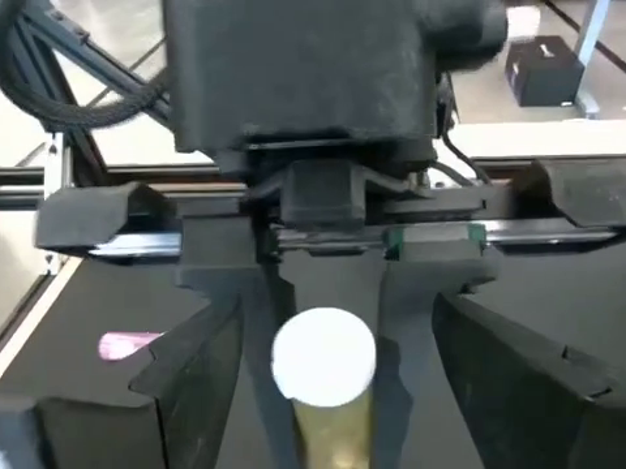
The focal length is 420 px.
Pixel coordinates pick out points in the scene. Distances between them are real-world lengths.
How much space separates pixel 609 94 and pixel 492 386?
2.969 metres

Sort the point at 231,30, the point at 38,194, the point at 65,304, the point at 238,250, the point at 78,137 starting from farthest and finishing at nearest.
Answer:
1. the point at 38,194
2. the point at 78,137
3. the point at 65,304
4. the point at 238,250
5. the point at 231,30

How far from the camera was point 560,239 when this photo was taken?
0.442ft

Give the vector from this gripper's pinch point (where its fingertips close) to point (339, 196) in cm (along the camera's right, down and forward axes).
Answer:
(0.1, -2.9, 0.4)

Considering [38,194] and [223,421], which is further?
[38,194]

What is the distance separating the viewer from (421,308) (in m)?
0.123

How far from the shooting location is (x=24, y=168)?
1.880ft

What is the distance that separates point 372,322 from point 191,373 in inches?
11.94

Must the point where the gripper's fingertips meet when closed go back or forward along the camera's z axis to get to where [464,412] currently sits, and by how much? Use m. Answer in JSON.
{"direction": "back", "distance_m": 0.019}

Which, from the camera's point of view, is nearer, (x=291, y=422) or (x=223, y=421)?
(x=223, y=421)

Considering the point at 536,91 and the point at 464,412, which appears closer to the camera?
the point at 464,412

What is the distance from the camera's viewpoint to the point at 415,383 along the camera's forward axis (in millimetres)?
128

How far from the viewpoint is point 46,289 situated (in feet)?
1.374

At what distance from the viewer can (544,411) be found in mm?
66

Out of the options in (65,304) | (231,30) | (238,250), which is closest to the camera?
(231,30)

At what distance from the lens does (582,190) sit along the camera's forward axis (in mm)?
118

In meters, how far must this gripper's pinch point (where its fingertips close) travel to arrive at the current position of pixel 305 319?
0.013

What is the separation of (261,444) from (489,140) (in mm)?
452

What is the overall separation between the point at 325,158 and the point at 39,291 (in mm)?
422

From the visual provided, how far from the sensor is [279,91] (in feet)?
0.254

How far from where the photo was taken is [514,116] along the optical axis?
92.03 inches

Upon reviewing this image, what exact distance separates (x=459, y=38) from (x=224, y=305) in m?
0.071

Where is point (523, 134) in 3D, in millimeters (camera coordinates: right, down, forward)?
(270, -128, 550)

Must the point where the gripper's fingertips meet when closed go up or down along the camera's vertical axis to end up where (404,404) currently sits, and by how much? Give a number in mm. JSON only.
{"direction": "down", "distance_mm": 32}

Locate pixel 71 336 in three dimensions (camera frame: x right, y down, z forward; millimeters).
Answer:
(-220, 93, 372)

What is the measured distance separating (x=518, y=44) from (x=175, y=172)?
8.908 ft

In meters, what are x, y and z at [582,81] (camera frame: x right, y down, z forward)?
(1.593, -0.908, 2.546)
